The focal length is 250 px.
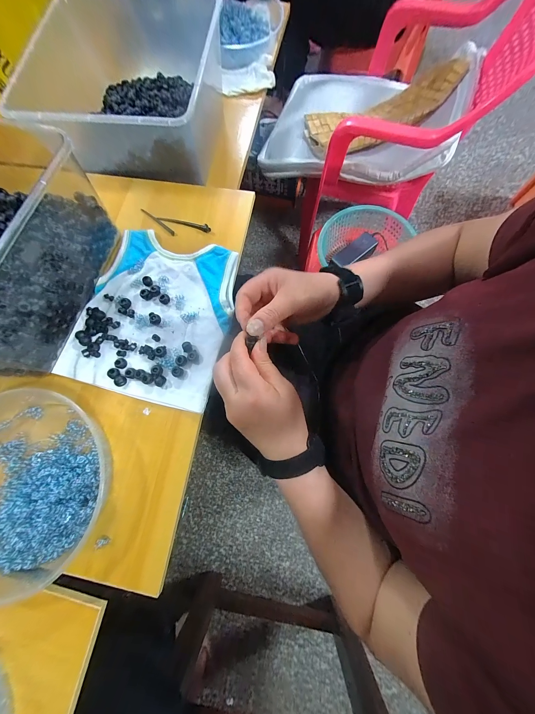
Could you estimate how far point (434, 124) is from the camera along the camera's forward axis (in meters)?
0.63

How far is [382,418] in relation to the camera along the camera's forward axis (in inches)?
10.16

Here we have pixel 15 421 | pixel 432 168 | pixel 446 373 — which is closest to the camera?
pixel 446 373

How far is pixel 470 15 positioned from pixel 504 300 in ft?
2.88

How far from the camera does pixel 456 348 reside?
8.26 inches

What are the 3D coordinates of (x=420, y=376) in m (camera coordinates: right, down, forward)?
(0.143, 0.018, 0.230)

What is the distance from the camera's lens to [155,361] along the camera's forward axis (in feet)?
1.16

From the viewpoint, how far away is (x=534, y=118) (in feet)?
3.34

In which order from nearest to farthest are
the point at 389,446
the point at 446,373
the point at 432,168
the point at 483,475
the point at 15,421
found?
the point at 483,475, the point at 446,373, the point at 389,446, the point at 15,421, the point at 432,168

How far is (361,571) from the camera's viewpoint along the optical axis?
251mm

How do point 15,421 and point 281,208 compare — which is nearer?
point 15,421

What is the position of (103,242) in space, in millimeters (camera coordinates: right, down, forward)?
(-249, -174, 373)

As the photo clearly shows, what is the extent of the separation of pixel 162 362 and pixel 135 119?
0.34 meters

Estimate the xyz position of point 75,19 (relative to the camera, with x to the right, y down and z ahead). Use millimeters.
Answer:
(-345, -606, 440)

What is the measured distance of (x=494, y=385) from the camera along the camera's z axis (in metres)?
0.18

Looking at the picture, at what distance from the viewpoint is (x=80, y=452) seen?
324 millimetres

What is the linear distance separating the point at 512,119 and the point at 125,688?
203.6cm

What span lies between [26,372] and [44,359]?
2.5cm

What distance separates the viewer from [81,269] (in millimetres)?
348

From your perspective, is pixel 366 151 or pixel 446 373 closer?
pixel 446 373

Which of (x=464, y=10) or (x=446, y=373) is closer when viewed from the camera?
(x=446, y=373)

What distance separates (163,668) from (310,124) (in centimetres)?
123.4

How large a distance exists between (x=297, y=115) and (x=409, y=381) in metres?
0.92
